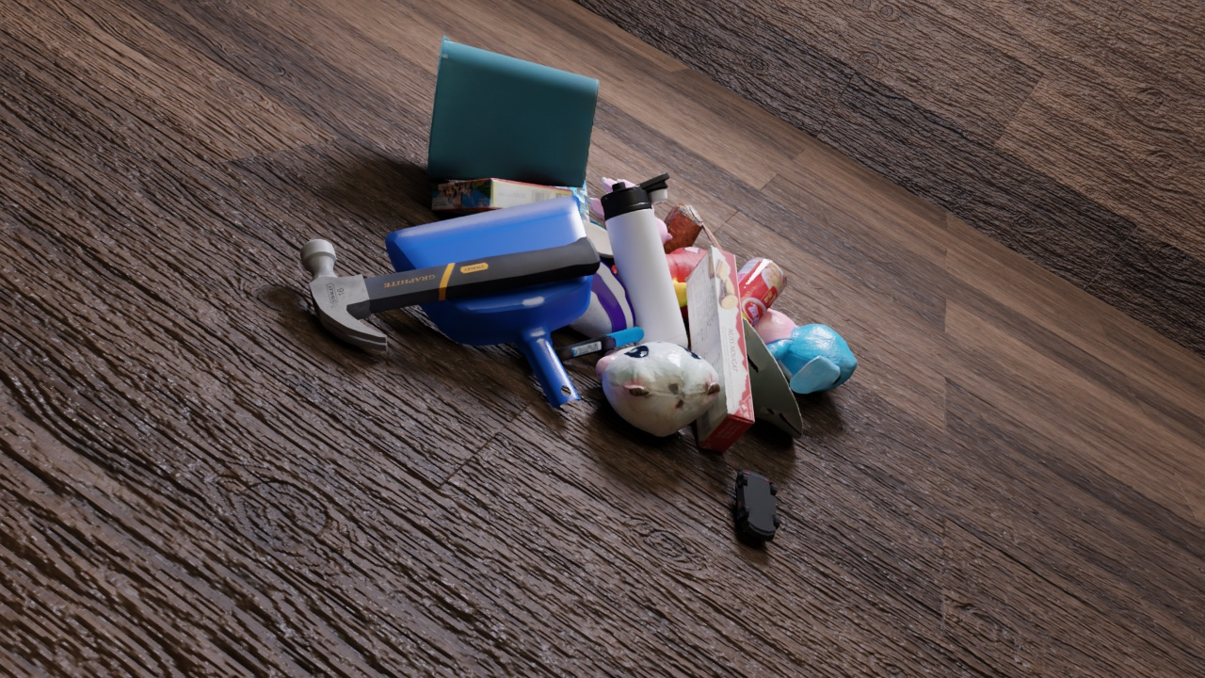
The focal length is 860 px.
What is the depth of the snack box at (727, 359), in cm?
107.7
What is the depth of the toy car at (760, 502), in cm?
92.5
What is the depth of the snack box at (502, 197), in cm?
120.8
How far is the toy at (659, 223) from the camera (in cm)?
142.8
